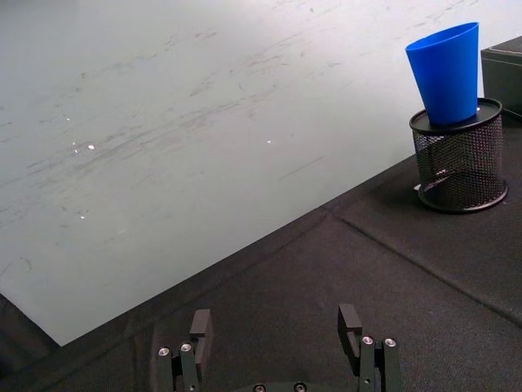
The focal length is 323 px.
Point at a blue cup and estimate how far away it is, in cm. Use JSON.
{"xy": [448, 72], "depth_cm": 29.9}
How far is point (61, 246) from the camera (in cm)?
64.6
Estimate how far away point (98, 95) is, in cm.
58.2
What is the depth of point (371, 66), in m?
0.723
